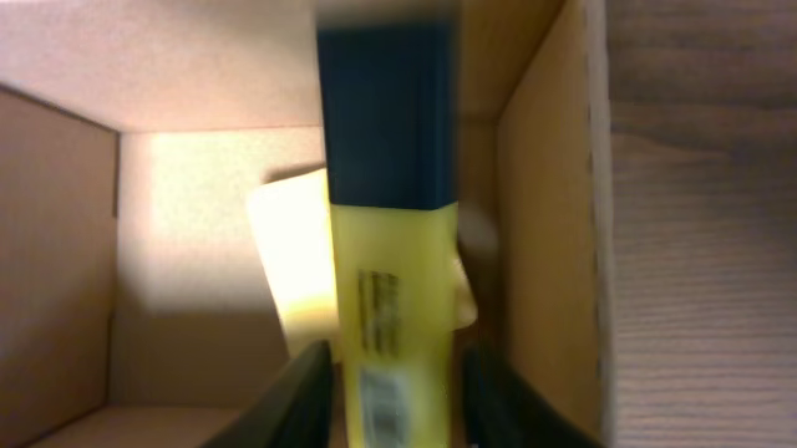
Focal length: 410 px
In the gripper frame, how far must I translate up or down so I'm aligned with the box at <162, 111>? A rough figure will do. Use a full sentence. In end-effector coordinates, the vertical delta from the gripper's pointing axis to the box at <162, 111> is 0.04 m up.
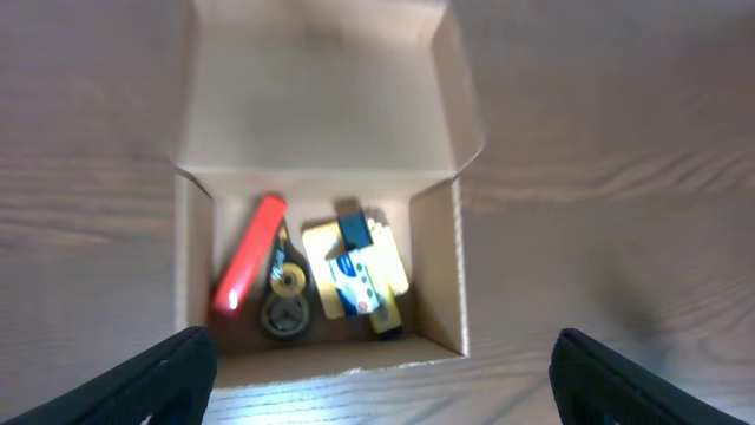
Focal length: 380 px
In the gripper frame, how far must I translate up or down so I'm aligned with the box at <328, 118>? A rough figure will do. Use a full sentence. In end-effector coordinates, the vertical delta from the gripper's pointing axis to the box at <328, 118> is 0.01 m up.
